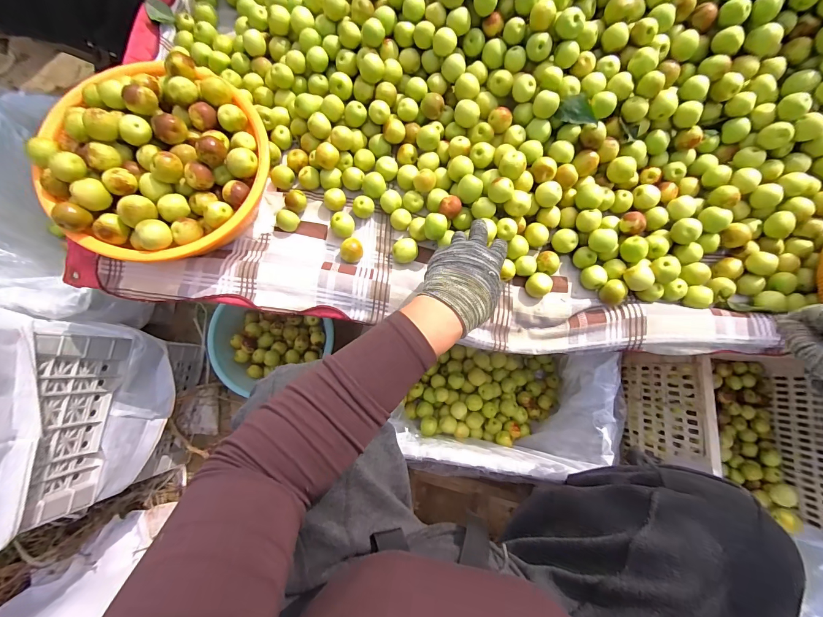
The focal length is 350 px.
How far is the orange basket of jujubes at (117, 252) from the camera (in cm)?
44.7
